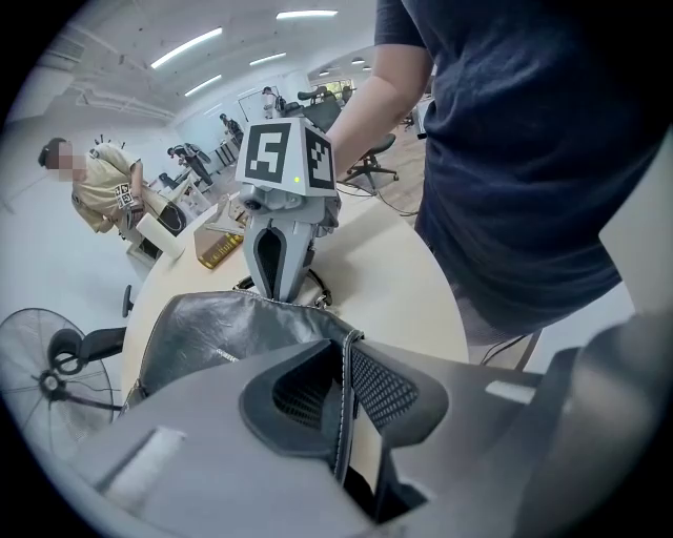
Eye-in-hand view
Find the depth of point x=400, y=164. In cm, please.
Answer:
It's about 172.9cm away.
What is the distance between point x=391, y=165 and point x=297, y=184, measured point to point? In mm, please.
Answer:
Estimated: 2134mm.
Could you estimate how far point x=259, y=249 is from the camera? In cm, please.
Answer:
17.9cm, roughly.
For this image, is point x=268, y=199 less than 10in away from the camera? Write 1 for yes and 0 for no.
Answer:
1
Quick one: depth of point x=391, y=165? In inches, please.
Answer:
About 68.6in from the camera.
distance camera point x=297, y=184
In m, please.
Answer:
0.119m, roughly.
